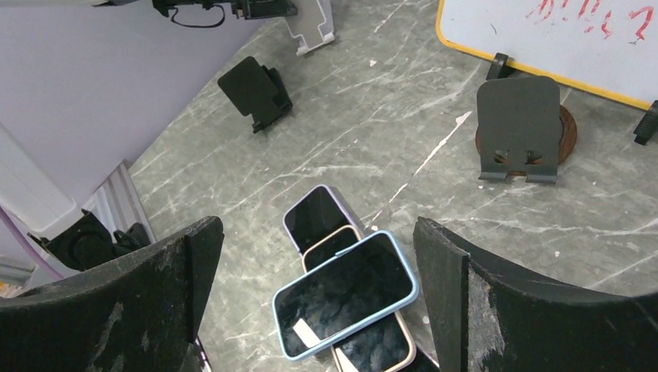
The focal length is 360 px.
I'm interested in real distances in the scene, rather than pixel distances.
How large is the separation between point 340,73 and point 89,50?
0.438 meters

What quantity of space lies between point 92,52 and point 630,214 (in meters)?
0.779

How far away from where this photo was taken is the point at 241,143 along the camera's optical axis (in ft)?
1.957

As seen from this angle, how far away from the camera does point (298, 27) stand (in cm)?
58.9

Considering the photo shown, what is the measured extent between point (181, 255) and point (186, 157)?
0.592 metres

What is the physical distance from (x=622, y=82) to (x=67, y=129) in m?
0.822

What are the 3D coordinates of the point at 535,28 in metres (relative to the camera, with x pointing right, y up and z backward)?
(0.210, 0.161, -0.361)

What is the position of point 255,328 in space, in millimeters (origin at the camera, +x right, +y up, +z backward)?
(-87, -167, -431)

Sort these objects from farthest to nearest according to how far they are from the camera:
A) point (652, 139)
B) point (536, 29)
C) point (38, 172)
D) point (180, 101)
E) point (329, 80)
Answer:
1. point (180, 101)
2. point (329, 80)
3. point (38, 172)
4. point (536, 29)
5. point (652, 139)

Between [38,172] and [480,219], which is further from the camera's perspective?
[38,172]

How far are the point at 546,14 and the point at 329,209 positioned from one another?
0.999ft

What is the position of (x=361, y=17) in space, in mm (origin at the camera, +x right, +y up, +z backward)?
(54, 281, -596)

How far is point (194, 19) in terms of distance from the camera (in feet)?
2.232

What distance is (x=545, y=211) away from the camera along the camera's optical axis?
0.337 metres

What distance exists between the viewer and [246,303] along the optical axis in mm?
453

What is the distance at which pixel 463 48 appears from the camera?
43.4cm

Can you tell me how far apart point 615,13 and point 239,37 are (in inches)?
25.12

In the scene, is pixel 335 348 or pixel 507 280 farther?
pixel 335 348

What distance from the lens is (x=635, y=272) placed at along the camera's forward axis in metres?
0.286

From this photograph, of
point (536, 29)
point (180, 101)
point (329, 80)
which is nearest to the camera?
point (536, 29)

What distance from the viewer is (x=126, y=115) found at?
0.708 m

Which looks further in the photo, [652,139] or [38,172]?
[38,172]

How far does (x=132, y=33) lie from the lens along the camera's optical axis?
637mm
